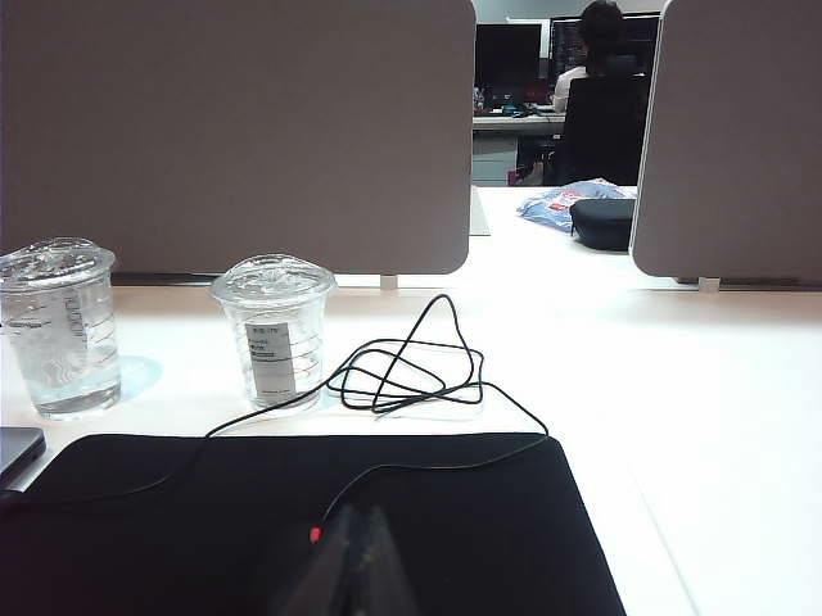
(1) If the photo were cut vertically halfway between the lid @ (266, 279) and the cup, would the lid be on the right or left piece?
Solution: right
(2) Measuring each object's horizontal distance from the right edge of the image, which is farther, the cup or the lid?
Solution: the cup
